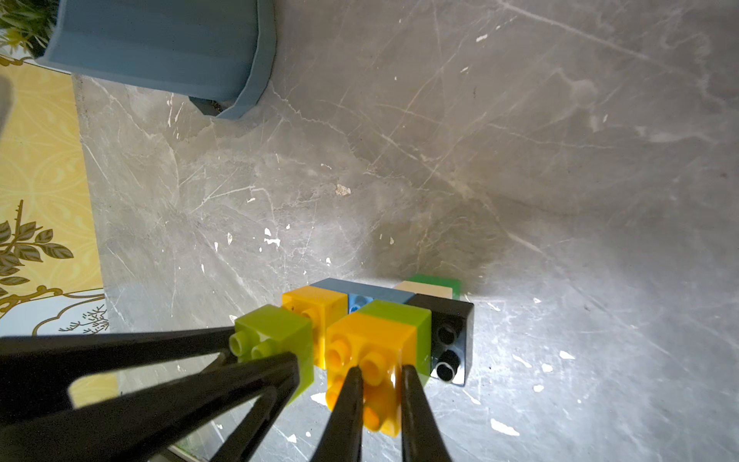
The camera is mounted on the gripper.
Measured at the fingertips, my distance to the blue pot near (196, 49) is 24.5 centimetres.
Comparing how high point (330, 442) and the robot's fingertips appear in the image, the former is lower.
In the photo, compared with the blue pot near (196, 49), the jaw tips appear lower.
